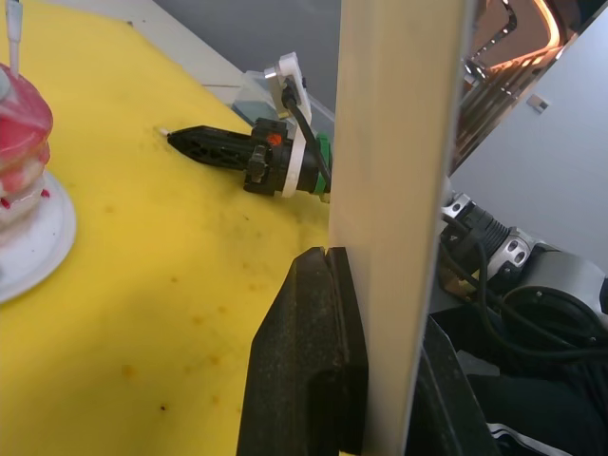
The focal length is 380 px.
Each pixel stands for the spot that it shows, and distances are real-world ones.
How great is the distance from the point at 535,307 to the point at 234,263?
234mm

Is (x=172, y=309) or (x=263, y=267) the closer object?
(x=172, y=309)

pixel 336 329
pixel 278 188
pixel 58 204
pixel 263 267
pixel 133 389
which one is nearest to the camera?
pixel 336 329

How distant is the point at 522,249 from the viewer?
30.2cm

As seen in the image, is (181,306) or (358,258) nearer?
(358,258)

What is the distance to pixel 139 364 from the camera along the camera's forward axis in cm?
17.0

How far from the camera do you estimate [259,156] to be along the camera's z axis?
0.305 m

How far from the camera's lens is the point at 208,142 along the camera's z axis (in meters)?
0.317

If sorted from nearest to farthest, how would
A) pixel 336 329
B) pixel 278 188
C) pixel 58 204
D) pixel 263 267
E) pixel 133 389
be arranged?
pixel 336 329, pixel 133 389, pixel 58 204, pixel 263 267, pixel 278 188

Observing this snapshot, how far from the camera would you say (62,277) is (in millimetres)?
181

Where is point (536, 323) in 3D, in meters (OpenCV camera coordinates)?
(0.183, 0.075, 0.296)

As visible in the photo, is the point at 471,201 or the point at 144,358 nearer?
the point at 144,358

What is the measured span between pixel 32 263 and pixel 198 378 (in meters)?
0.091

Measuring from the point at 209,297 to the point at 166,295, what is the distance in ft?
0.085

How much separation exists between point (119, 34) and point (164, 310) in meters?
0.398

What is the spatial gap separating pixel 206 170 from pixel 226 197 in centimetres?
3.5

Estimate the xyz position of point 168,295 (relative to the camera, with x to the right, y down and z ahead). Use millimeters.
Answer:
(-75, 37, 207)

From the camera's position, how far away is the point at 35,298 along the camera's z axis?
16.7 centimetres

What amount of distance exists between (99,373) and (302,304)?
133mm

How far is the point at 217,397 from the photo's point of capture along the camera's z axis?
0.589ft

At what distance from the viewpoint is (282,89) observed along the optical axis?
0.912ft

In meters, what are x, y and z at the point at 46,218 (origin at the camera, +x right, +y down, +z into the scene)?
(-0.126, -0.005, 0.182)

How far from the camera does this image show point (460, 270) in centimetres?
31.2
